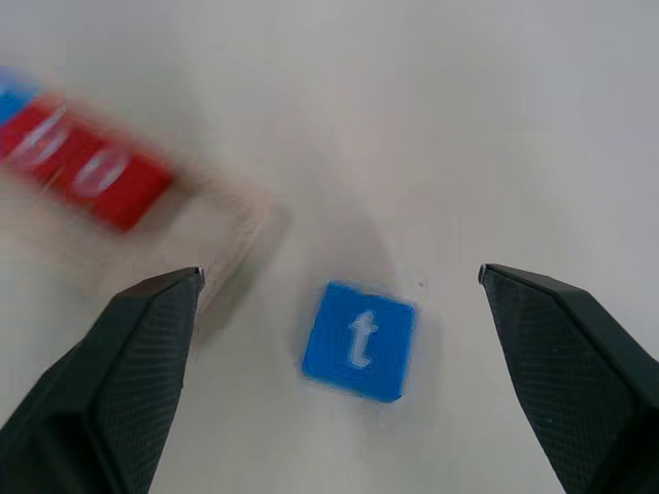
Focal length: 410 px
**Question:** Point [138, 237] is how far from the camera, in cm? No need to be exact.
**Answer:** Close to 15 centimetres.

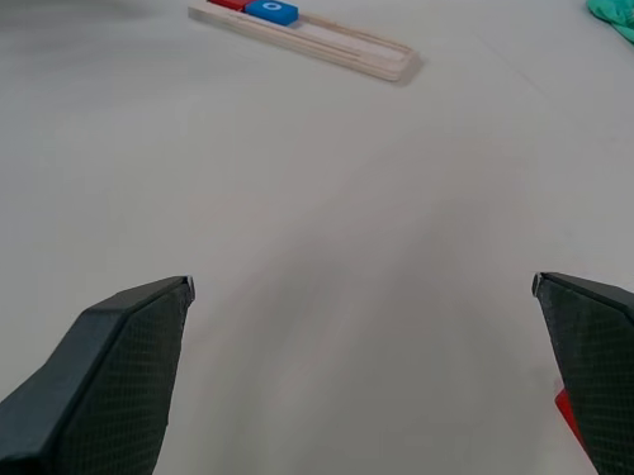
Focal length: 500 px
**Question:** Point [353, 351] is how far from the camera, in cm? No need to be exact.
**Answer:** Close to 17 centimetres.

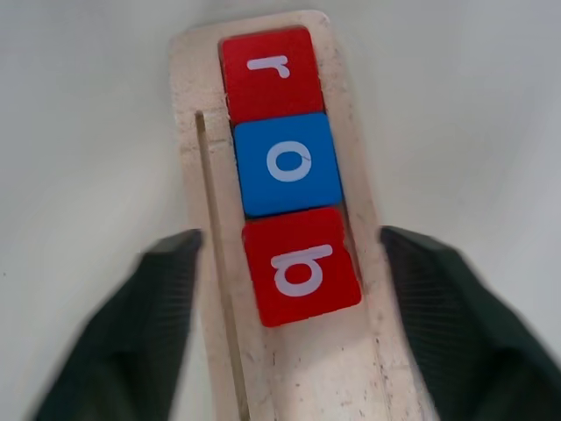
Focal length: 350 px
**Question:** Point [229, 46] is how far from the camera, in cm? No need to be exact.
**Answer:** Close to 12 centimetres.

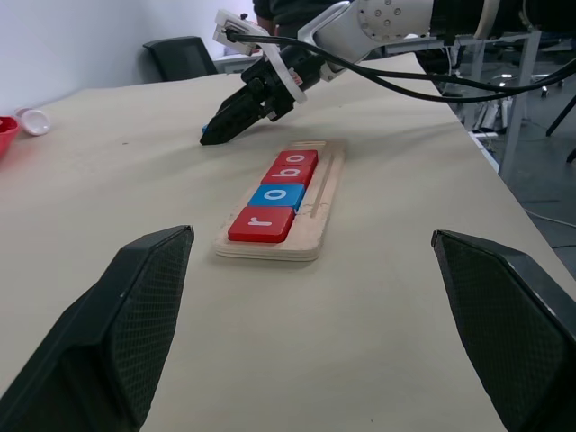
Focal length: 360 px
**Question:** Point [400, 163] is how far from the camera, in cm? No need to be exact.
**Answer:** Close to 27 centimetres.

